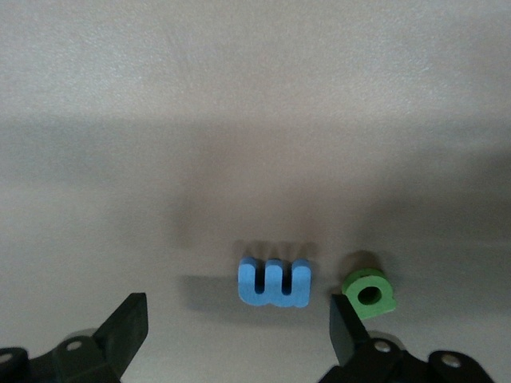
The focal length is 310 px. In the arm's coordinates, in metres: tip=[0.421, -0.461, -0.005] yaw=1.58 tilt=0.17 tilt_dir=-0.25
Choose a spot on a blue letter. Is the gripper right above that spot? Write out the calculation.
Blue letter: pixel (274, 281)
Going straight down, the gripper lands at: (239, 306)
Error right in the image ≈ 0.019 m
Error up in the image ≈ 0.020 m
Image right, in the arm's axes = (cos(yaw), sin(yaw)) = (cos(1.58), sin(1.58)) = (-0.009, 1.000)
Image up, in the arm's axes = (-sin(yaw), cos(yaw)) = (-1.000, -0.009)
Move = error right × image right + error up × image up = 0.019 × (-0.009, 1.000) + 0.020 × (-1.000, -0.009) = (-0.020, 0.019) m
Target = tip + move = (0.421, -0.461) + (-0.020, 0.019) = (0.401, -0.442) m
Length of the move = √((-0.020)² + 0.019²) = 0.028 m
Lined up (within 0.02 m)? 0.028 ≥ 0.02, so no
